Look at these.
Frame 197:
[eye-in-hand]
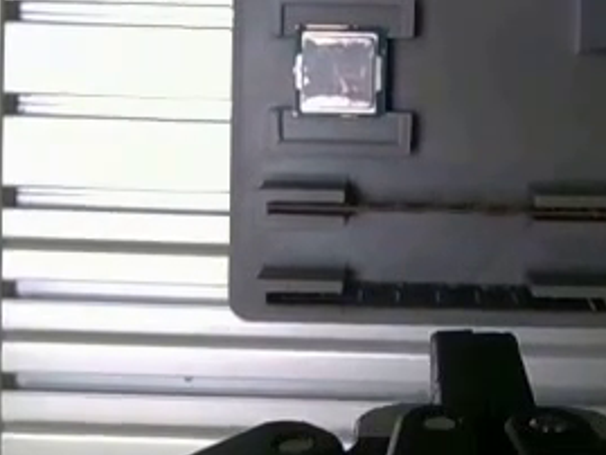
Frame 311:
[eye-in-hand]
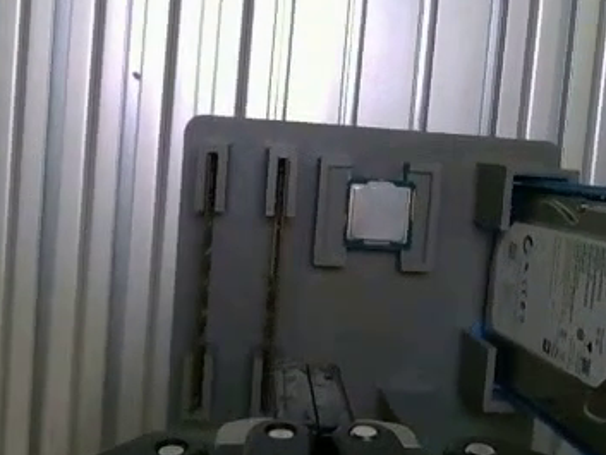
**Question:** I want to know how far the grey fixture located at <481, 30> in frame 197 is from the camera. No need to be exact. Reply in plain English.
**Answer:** The depth is 14 inches.

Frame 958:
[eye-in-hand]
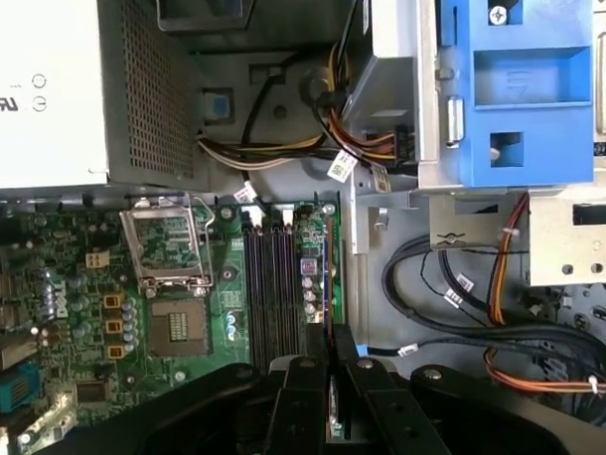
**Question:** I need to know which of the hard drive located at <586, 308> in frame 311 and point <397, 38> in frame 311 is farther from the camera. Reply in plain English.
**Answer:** That would be point <397, 38> in frame 311.

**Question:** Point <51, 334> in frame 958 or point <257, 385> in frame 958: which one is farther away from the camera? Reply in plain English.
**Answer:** My answer is point <51, 334> in frame 958.

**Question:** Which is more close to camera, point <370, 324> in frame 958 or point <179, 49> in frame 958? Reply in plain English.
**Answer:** It's point <179, 49> in frame 958.

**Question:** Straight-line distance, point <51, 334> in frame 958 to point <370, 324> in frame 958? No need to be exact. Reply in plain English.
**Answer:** Looks like 9 inches.

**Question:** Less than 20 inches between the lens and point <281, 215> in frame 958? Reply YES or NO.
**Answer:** YES

